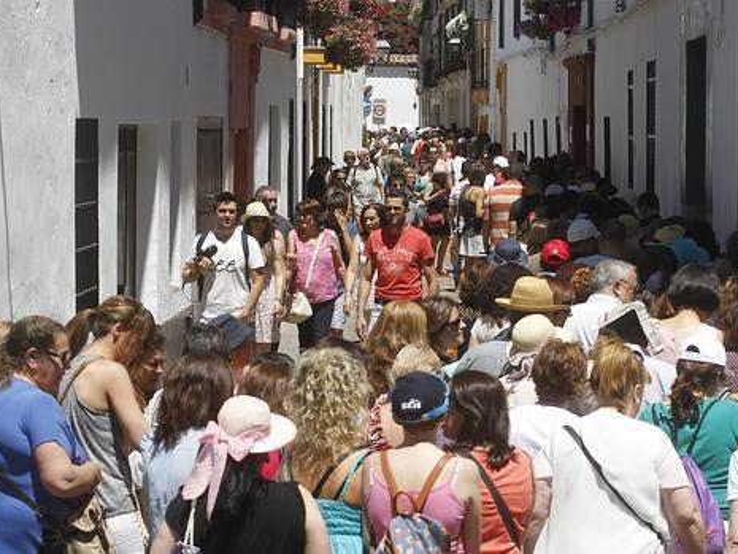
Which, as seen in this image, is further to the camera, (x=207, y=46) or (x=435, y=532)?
(x=207, y=46)

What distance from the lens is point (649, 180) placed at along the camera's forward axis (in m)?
30.8

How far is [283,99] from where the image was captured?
3743 cm

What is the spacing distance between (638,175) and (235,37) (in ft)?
20.7

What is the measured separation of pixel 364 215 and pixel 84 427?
1147 cm

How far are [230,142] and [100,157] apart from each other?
1040 centimetres

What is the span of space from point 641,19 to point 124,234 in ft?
41.6

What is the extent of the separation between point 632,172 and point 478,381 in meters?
23.9

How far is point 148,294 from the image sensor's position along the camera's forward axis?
21.1 meters

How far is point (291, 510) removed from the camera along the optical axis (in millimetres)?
8351

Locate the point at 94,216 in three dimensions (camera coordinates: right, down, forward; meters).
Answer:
(-1.79, -0.39, 17.99)

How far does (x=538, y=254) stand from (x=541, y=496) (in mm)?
9844

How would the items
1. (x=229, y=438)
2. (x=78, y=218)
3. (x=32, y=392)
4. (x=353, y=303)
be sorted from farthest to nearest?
(x=353, y=303) → (x=78, y=218) → (x=32, y=392) → (x=229, y=438)

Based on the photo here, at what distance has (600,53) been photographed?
37853 mm

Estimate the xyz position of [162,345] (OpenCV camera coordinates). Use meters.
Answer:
(-0.90, 0.30, 12.07)

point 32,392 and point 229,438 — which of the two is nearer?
point 229,438

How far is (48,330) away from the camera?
10150 millimetres

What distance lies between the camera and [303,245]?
20614 mm

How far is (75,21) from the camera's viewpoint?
16.5 meters

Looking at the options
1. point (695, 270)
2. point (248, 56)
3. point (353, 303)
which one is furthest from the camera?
point (248, 56)

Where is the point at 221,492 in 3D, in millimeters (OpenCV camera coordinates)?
(-446, 653, 8350)

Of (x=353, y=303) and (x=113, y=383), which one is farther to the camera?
(x=353, y=303)

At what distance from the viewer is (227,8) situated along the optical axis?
26302mm
